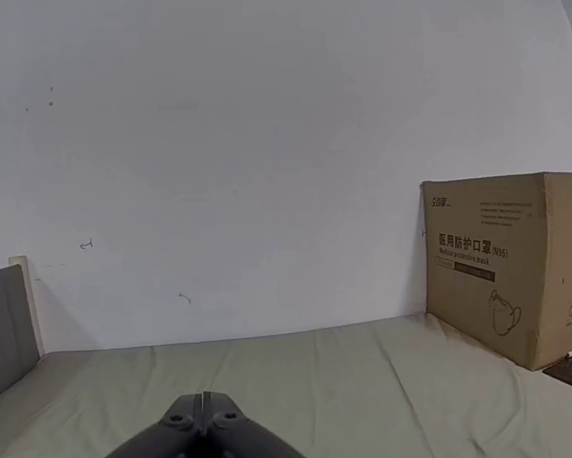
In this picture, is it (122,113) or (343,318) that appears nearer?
(122,113)

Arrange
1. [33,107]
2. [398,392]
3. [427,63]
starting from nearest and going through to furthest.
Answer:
1. [398,392]
2. [33,107]
3. [427,63]

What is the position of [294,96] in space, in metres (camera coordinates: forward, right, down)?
(1.201, 0.044, -0.461)

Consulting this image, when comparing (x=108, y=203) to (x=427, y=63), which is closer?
(x=108, y=203)

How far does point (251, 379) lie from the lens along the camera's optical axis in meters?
0.870

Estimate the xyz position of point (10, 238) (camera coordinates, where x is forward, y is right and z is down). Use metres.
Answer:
(1.012, -0.987, 0.022)

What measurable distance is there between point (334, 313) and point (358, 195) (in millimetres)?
431

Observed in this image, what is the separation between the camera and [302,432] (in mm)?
634

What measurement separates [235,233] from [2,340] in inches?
32.92

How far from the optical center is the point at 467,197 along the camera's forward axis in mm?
1062

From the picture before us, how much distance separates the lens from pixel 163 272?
1138 millimetres

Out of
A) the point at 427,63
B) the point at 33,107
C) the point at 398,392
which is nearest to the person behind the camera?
the point at 398,392

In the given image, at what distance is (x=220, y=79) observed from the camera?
1146mm

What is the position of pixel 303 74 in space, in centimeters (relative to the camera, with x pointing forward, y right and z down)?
(120.3, 8.1, -54.8)

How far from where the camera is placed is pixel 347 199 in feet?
4.123

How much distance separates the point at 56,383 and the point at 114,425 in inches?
13.40

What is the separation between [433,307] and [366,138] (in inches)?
26.46

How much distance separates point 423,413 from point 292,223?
0.743 metres

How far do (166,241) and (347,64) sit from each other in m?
0.918

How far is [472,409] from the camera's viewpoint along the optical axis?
645 mm

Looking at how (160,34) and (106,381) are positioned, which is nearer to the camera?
(106,381)

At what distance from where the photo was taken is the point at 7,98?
97.9 centimetres

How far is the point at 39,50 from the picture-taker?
0.998 metres
